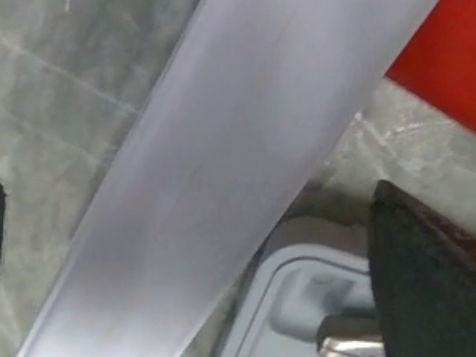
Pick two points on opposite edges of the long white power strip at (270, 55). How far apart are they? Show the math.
Real size: about 3.0 cm
Edges: (200, 4), (352, 114)
Size in pixels = sqrt((352 - 200)^2 + (114 - 4)^2) = 188 px
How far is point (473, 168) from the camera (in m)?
0.204
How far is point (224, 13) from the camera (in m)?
0.107
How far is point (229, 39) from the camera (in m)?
0.108
